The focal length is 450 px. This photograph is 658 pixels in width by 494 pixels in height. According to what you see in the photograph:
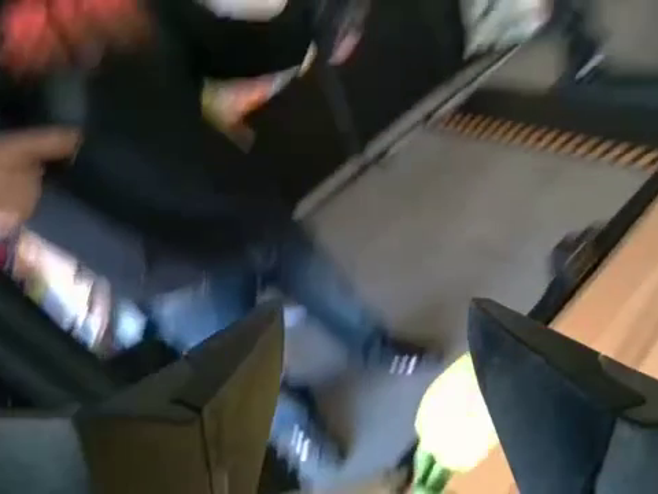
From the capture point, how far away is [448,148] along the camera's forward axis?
250.2cm

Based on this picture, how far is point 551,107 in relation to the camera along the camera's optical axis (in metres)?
2.41

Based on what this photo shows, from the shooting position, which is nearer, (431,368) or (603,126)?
(431,368)

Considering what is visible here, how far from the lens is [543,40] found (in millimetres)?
3037

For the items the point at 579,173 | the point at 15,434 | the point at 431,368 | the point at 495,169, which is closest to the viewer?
the point at 15,434

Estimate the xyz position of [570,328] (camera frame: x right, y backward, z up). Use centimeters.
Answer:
(28.6, -52.3, -9.6)

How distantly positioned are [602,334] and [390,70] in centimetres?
247.5

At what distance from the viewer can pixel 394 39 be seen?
102.53 inches

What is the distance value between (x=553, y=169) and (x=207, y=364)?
227.2 centimetres

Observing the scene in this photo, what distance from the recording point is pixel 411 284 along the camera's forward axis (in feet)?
6.10

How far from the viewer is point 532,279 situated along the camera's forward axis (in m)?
1.64

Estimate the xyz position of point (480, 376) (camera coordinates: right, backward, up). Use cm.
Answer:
(3.4, -9.9, -2.9)

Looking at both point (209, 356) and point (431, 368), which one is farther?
point (431, 368)

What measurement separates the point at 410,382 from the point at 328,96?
165.3 centimetres

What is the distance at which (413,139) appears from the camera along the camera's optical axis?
2.74 m

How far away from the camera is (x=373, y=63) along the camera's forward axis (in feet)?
8.45

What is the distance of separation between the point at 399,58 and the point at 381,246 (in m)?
1.29
